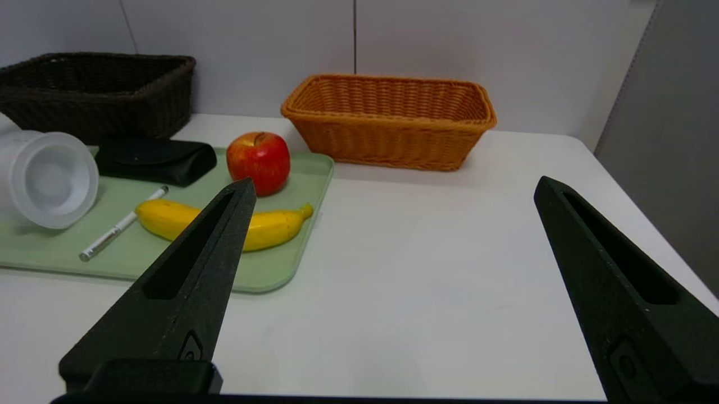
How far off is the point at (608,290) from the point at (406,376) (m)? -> Close to 0.228 meters.
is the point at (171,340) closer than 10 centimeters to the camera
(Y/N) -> Y.
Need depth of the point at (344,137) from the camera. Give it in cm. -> About 50.9 centimeters.
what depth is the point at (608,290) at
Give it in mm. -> Its depth is about 79 millimeters.
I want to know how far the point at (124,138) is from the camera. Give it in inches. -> Estimated at 20.7 inches.
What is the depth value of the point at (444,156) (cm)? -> 50.9 centimeters or so.
